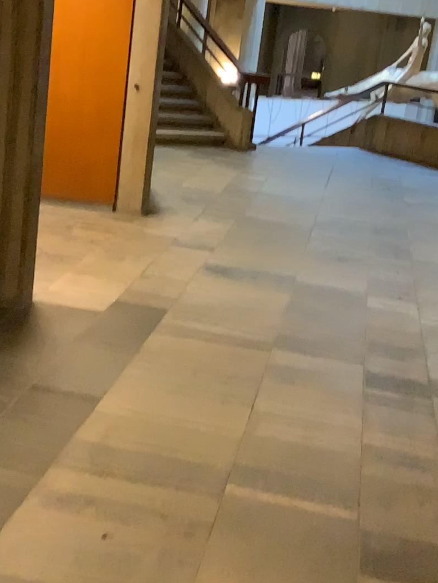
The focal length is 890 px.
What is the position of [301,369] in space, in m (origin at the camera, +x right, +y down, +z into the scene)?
(0.38, 0.36, 4.20)

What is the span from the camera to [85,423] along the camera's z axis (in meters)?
3.40

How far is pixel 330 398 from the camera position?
3929mm

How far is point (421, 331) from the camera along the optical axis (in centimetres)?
492

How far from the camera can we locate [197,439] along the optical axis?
340 centimetres

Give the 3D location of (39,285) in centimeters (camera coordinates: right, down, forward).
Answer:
(-99, -3, 488)

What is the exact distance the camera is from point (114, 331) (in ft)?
14.2

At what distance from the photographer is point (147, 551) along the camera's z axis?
2665mm

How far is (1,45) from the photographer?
13.4 ft

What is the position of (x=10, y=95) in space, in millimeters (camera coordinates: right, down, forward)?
(-1003, -943, 4177)

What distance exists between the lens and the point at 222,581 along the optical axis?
2582mm

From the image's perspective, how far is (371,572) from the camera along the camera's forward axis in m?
2.72
